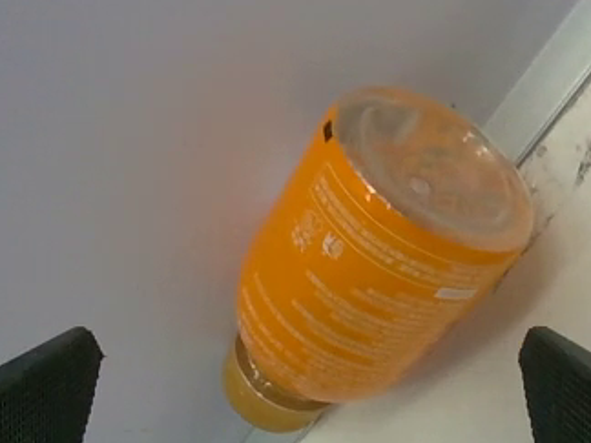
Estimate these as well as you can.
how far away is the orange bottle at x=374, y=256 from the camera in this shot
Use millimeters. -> 167
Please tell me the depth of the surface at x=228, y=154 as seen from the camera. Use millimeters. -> 197
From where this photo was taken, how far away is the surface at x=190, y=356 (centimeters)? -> 23.9
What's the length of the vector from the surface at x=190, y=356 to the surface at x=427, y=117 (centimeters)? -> 11.1
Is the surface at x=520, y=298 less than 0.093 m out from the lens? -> no
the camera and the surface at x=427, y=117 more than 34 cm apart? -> no
